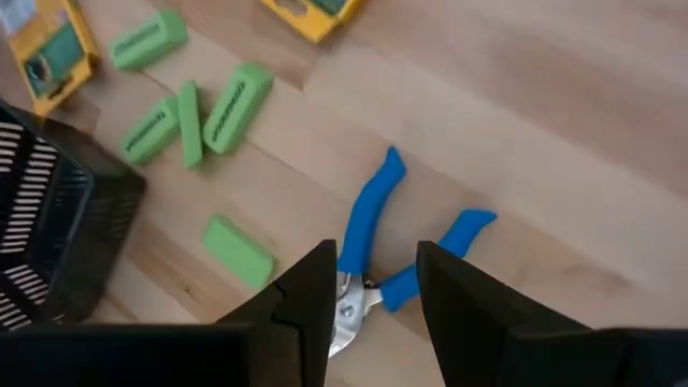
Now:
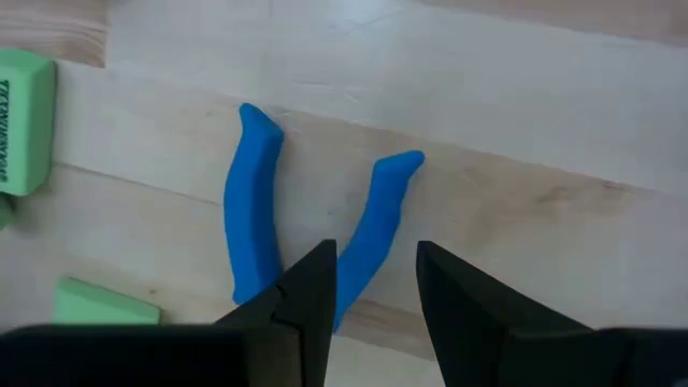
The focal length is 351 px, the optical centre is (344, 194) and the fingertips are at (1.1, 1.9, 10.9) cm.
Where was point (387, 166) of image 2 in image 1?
[469, 215]
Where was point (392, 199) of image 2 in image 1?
[468, 237]
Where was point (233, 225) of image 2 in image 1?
[355, 218]
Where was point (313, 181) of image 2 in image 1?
[415, 208]
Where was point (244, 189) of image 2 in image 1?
[372, 198]
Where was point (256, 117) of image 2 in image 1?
[396, 157]
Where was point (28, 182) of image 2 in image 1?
[226, 146]
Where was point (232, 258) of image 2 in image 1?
[350, 238]
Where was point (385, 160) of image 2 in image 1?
[469, 211]
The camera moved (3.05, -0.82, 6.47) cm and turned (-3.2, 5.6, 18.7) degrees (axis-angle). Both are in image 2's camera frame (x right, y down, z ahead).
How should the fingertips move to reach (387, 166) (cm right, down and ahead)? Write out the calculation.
Same point in image 1: (469, 215)
Lens distortion: small
With the camera's turn undone = (469, 215) rotated by (3.2, -5.6, -18.7) degrees = (429, 161)
Disparity in x = 429 - 387 = 42 px
Pixels from centre = 429 - 344 = 85 px
Depth = (focal length * move right - pixels from centre * move ahead) / disparity = (351 * 3.05 - 85 * 6.47) / 42 = (1070.55 - 549.95) / 42 = 520.6 / 42 = 12.4 cm
Right of the camera = (x - centre x) * depth / focal length = (387 - 344) * 12.4 / 351 = 1.5 cm
Down from the camera = (y - centre y) * depth / focal length = (166 - 194) * 12.4 / 351 = -1.0 cm
From the fingertips = (right, down, depth) - fingertips = (1.5, -1.0, 12.4) - (1.1, 1.9, 10.9) = (0.4, -2.9, 1.5) cm
Between the fingers? no
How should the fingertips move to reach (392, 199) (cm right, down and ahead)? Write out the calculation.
Same point in image 1: (468, 237)
Lens distortion: small
With the camera's turn undone = (468, 237) rotated by (3.2, -5.6, -18.7) degrees = (435, 181)
Disparity in x = 435 - 392 = 43 px
Pixels from centre = 435 - 344 = 91 px
Depth = (focal length * move right - pixels from centre * move ahead) / disparity = (351 * 3.05 - 91 * 6.47) / 43 = (1070.55 - 588.77) / 43 = 481.78 / 43 = 11.2 cm
Right of the camera = (x - centre x) * depth / focal length = (392 - 344) * 11.2 / 351 = 1.5 cm
Down from the camera = (y - centre y) * depth / focal length = (199 - 194) * 11.2 / 351 = 0.2 cm
From the fingertips = (right, down, depth) - fingertips = (1.5, 0.2, 11.2) - (1.1, 1.9, 10.9) = (0.4, -1.7, 0.3) cm
Between the fingers? maybe
